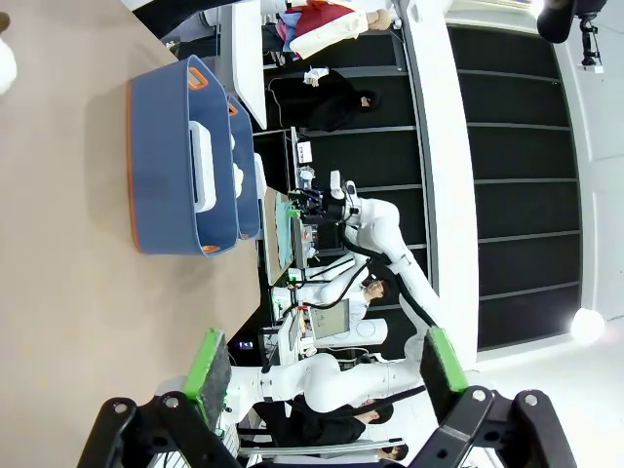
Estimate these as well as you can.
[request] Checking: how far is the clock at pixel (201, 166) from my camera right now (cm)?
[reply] Roughly 48.2 cm.
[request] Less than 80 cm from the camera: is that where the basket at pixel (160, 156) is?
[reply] Yes
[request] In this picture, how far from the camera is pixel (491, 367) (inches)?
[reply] The depth is 157.9 in.
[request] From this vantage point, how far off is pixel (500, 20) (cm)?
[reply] Pixel (500, 20) sits about 379.7 cm away.
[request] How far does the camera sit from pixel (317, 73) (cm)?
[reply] I'd say 310.5 cm.
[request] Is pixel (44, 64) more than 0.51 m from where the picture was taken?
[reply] No
